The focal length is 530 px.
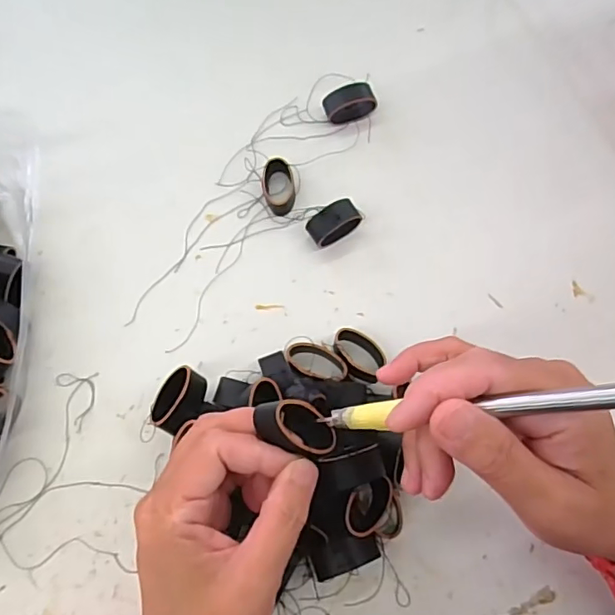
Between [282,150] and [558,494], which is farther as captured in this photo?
[282,150]

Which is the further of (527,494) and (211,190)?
(211,190)

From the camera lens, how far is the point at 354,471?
0.978 ft

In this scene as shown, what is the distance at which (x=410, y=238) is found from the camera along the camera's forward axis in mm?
385

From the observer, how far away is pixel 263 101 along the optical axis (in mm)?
427

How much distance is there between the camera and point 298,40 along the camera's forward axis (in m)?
0.447

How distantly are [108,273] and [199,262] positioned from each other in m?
0.066

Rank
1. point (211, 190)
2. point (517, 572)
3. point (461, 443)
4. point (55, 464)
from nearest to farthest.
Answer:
point (461, 443), point (517, 572), point (55, 464), point (211, 190)

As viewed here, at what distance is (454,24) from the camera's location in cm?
43.8

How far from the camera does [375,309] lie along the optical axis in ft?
1.218

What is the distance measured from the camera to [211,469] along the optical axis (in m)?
0.237

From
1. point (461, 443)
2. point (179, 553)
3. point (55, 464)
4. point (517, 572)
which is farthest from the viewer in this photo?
point (55, 464)

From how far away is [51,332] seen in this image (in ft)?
1.232

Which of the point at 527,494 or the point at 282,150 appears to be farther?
the point at 282,150

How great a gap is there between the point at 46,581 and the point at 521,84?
18.78 inches

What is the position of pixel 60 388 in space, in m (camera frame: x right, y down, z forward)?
(-0.167, 0.055, 0.361)

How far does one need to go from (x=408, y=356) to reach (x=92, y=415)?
8.63 inches

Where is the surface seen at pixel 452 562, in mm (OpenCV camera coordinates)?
(86, 151, 316)

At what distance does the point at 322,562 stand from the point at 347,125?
307mm

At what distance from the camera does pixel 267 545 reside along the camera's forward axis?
0.233 meters

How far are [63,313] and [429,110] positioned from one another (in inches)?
12.26

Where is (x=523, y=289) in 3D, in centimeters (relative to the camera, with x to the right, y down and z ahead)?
(14.9, -1.2, 36.9)

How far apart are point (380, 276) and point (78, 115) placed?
0.880ft
